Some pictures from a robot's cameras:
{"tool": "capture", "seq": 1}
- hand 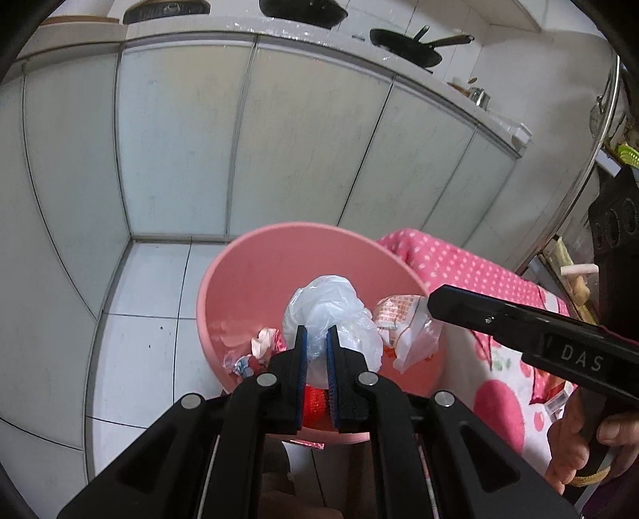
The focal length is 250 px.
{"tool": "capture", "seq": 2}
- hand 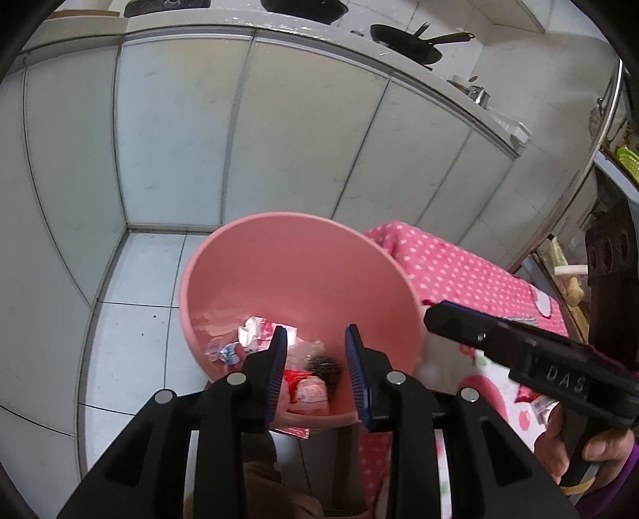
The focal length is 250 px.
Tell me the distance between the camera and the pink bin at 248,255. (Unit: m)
0.273
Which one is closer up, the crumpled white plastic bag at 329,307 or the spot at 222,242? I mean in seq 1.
crumpled white plastic bag at 329,307
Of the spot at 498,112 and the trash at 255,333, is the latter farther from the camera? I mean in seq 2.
No
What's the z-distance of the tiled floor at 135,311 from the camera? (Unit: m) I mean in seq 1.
0.580
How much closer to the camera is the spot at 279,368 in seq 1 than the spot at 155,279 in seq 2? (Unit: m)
0.567
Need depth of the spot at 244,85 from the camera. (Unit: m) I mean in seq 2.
0.479
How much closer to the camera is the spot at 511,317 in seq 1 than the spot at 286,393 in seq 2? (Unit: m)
0.189
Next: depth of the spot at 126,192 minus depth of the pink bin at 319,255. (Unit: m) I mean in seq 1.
0.286
